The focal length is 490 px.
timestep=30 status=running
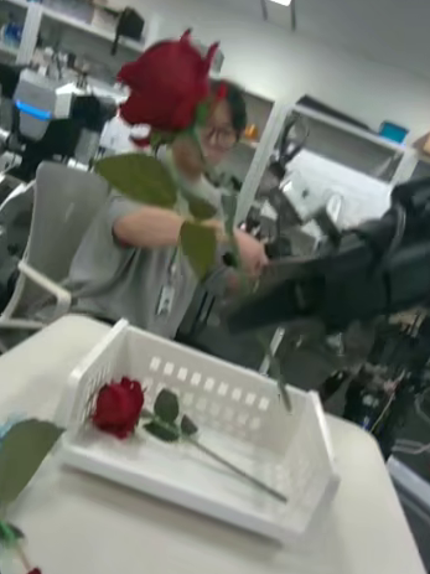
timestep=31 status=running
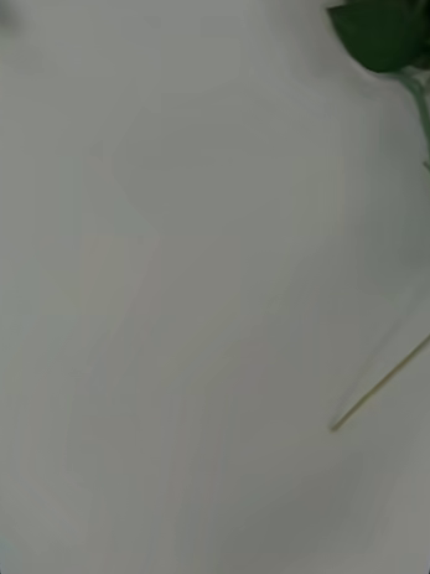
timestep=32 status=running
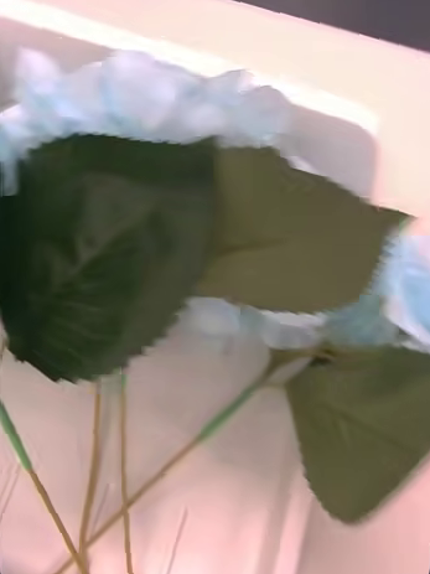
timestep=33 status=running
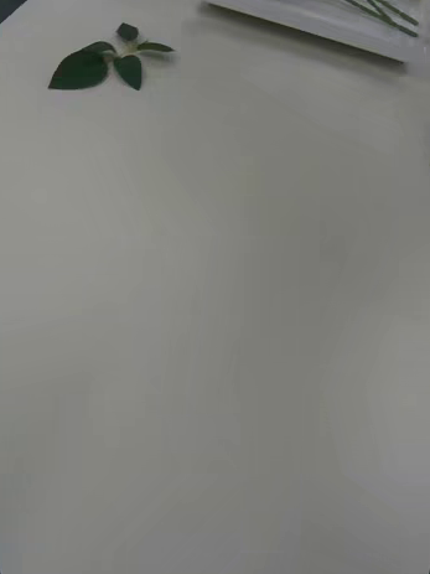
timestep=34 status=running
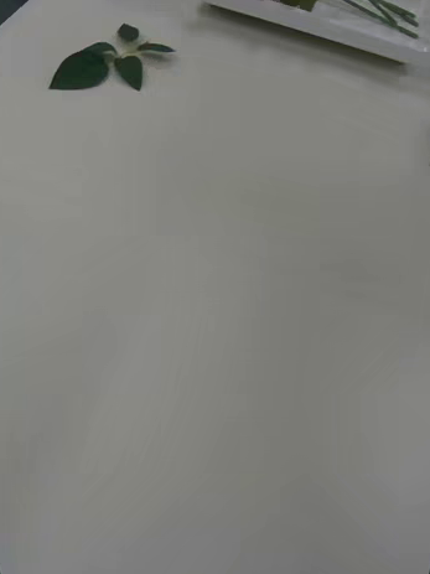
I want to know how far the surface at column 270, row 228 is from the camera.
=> About 48.3 cm
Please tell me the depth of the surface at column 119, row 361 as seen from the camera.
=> About 37.9 cm
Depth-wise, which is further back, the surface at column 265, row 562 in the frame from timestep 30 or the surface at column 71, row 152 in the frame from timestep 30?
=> The surface at column 71, row 152 in the frame from timestep 30
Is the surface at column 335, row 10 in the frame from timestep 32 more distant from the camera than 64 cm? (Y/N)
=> Y
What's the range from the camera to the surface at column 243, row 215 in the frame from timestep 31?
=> About 33.1 cm
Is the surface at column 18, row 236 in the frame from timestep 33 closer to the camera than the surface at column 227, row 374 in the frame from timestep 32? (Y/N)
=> N
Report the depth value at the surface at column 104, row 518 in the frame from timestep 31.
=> About 30.4 cm
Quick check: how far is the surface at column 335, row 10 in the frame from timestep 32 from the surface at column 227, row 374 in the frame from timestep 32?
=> About 144.7 cm
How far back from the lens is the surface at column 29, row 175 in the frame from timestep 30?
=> About 224.8 cm
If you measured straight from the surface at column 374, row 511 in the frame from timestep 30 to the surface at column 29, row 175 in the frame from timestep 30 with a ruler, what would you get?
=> About 204.6 cm
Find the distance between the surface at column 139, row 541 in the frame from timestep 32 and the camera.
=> About 29.1 cm
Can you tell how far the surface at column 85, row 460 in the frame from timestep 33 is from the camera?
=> About 33.3 cm
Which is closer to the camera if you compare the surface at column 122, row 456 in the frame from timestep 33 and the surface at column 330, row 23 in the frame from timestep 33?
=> The surface at column 122, row 456 in the frame from timestep 33
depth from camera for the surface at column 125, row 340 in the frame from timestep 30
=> About 82.1 cm
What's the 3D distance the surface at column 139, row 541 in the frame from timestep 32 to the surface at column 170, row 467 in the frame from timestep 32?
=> About 4.7 cm
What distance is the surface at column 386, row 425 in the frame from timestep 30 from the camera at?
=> About 116.9 cm
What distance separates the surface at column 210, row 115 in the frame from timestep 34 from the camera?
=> About 56.8 cm
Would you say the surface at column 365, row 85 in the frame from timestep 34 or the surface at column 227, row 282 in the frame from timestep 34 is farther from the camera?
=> The surface at column 365, row 85 in the frame from timestep 34
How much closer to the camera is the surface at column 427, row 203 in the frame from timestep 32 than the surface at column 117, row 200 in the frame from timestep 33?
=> 7.6 cm
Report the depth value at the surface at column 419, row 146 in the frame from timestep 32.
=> About 41.5 cm
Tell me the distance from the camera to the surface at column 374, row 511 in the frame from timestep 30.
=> About 76.6 cm
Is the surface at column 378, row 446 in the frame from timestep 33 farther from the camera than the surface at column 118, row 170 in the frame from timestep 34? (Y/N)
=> N
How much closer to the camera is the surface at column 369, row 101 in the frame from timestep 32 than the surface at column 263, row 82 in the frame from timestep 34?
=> 19.5 cm
